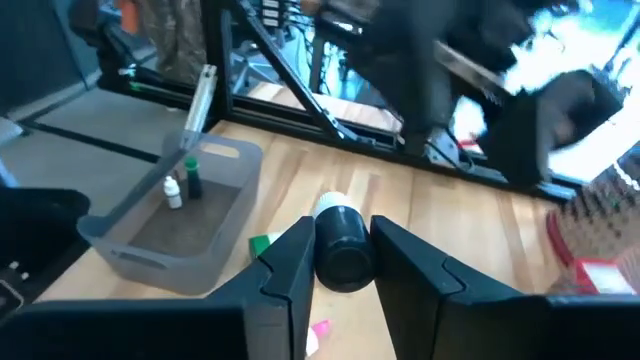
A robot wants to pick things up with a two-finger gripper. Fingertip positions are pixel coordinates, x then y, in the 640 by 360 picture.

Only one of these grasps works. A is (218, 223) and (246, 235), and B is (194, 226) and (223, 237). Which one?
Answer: A

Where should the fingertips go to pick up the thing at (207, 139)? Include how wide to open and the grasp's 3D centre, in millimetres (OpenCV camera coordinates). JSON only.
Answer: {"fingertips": [[226, 201], [261, 211]], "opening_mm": 46, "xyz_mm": [-90, 36, 398]}

